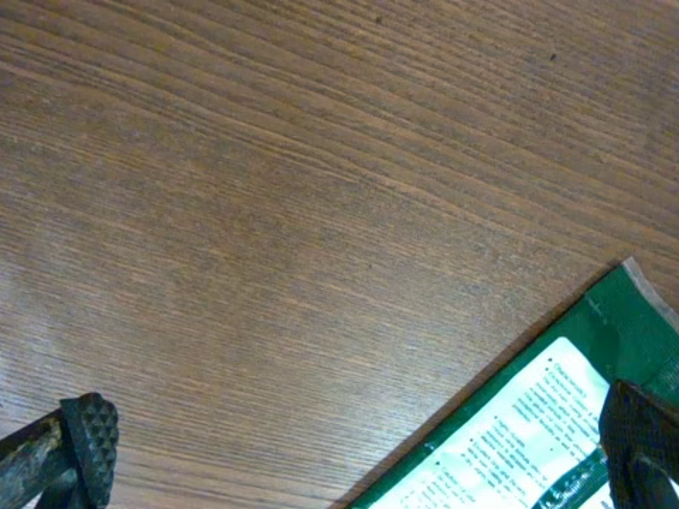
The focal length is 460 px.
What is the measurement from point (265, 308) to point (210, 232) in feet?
0.13

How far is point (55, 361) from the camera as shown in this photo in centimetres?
19.5

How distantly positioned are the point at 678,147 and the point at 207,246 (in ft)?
0.66

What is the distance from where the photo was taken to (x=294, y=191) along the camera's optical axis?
0.604ft

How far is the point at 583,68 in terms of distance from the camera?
180 millimetres

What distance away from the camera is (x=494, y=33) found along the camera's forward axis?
0.17m

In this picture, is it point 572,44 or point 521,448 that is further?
point 521,448

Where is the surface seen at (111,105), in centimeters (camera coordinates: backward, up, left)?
(-17.2, 5.6, 8.5)

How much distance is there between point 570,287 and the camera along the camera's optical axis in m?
0.20

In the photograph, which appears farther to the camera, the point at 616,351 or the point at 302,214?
the point at 616,351

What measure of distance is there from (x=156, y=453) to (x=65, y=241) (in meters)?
0.10

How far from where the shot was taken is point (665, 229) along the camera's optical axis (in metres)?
0.20

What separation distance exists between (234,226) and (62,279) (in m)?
0.07

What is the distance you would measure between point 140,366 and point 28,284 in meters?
0.06

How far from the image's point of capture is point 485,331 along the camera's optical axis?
20.5 centimetres

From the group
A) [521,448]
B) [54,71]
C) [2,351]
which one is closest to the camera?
[54,71]

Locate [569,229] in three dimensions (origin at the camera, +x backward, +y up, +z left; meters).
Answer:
(-0.196, 0.011, -0.099)

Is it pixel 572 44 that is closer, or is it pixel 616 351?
pixel 572 44

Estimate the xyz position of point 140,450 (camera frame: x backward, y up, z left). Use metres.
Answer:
(-0.208, -0.089, 0.090)

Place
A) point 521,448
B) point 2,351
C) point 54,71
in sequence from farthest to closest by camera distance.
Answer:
point 521,448, point 2,351, point 54,71

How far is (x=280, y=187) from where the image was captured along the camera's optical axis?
18.3 centimetres

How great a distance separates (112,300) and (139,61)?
9.5 centimetres

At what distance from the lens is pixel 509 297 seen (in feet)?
0.66
